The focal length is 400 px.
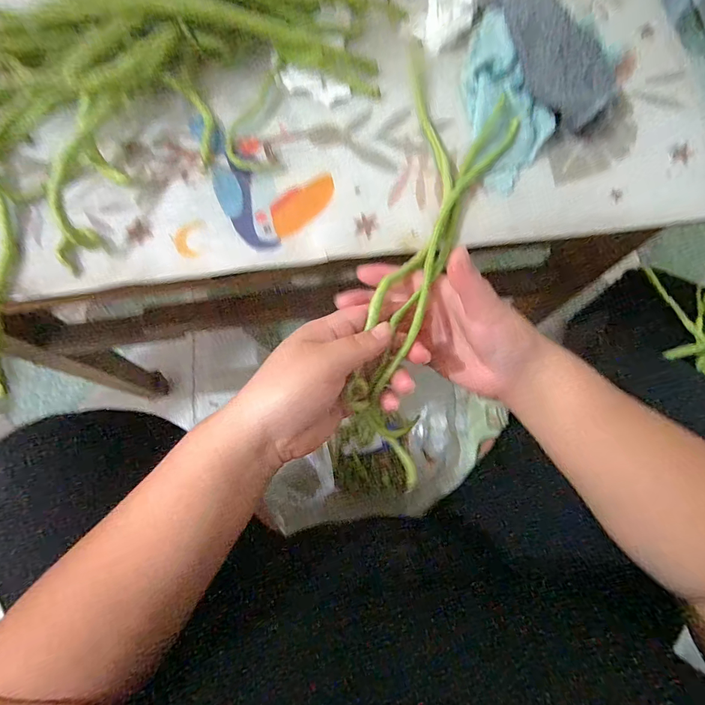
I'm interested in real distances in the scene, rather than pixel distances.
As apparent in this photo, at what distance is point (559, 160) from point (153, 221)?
335mm

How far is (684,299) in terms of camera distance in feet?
1.973

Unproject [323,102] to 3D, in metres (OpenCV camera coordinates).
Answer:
(-0.025, -0.215, 0.345)

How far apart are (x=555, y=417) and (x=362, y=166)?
0.244 metres

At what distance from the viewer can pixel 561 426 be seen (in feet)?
0.933

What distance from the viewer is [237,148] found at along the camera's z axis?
1.096ft

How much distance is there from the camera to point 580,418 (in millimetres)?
276

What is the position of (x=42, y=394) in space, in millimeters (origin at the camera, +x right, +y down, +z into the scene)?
(-637, 87, 827)

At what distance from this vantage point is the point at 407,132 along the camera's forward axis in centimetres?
33.8

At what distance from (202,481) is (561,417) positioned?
0.239m

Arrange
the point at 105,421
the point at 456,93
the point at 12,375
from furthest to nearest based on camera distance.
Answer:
the point at 12,375
the point at 105,421
the point at 456,93

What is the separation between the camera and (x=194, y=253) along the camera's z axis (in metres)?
0.311

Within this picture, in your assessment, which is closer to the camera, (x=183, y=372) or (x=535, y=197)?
(x=535, y=197)

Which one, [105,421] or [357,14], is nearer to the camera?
[357,14]

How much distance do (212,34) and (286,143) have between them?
0.108 m

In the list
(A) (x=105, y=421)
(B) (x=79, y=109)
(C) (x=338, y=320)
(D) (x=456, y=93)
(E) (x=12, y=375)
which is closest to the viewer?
(C) (x=338, y=320)

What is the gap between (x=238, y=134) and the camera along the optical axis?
33.7cm

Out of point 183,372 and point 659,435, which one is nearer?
point 659,435

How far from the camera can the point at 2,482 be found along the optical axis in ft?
1.136

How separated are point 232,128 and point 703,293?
2.238ft

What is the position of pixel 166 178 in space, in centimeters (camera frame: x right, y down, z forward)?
(-15.2, -14.2, 32.7)

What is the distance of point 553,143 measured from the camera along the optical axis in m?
0.332

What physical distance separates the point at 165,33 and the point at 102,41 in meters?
0.049
